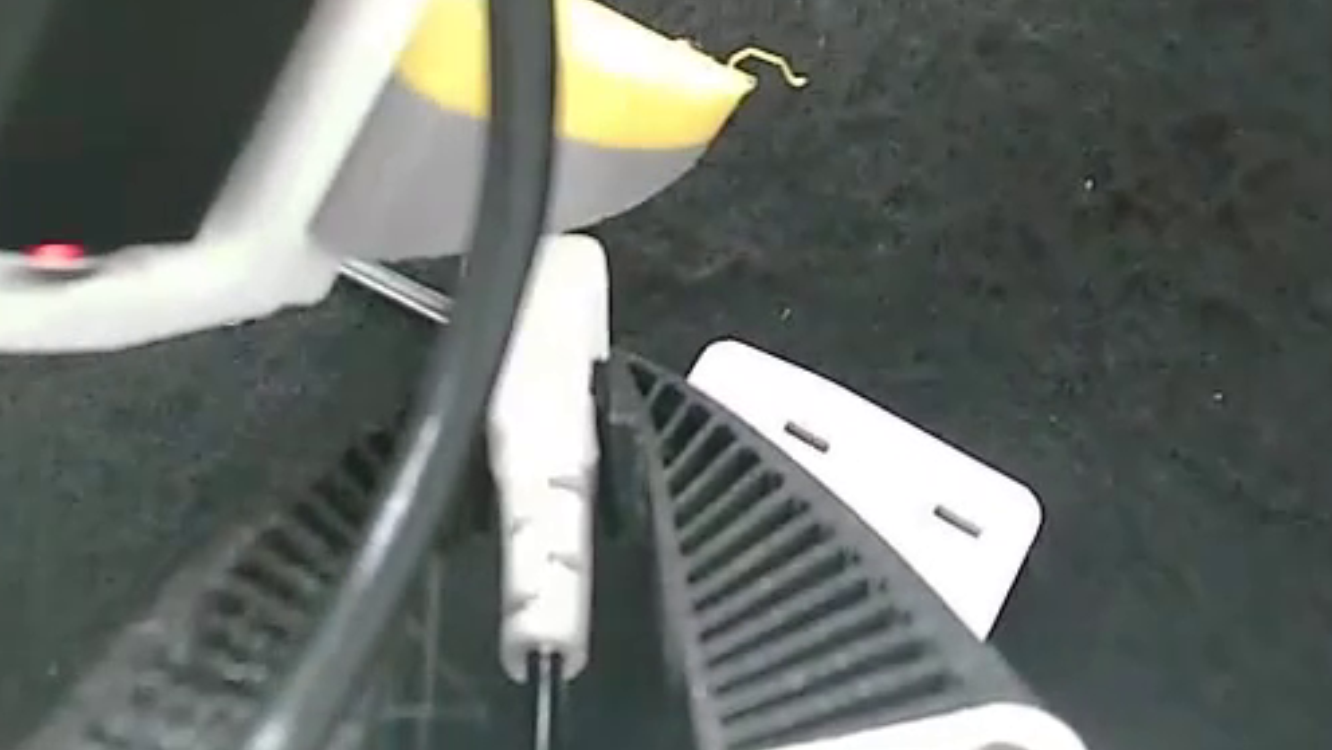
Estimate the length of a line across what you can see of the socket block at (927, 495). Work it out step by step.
Physical span ≈ 4.2 cm
Edge pixels: (765, 352), (1017, 574)
Apparent span = √((1017 - 765)² + (574 - 352)²) = 336 px
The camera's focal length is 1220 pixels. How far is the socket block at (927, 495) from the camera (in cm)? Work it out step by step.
Distance from the camera = focal length × physical span / apparent span = 1220 × 4.2 / 336 = 15.2 cm
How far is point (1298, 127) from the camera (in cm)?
19.8
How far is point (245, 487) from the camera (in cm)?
18.0
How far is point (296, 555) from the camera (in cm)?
9.6
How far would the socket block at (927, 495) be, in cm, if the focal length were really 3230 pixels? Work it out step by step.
Distance from the camera = focal length × physical span / apparent span = 3230 × 4.2 / 336 = 40.4 cm
